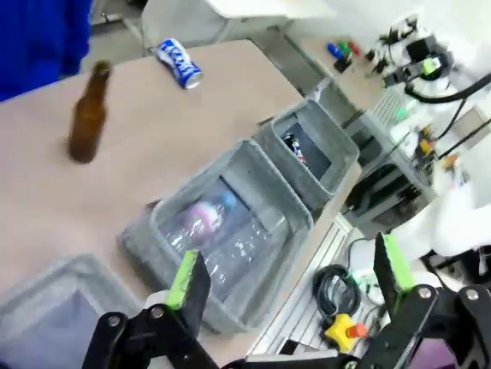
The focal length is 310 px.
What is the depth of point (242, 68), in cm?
88.7
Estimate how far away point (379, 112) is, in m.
1.961
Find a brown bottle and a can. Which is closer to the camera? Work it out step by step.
Brown bottle: pixel (90, 110), depth: about 36.5 cm
Can: pixel (172, 52), depth: about 66.8 cm
Depths: 36.5 < 66.8
Closer: brown bottle
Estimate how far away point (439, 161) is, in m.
2.081
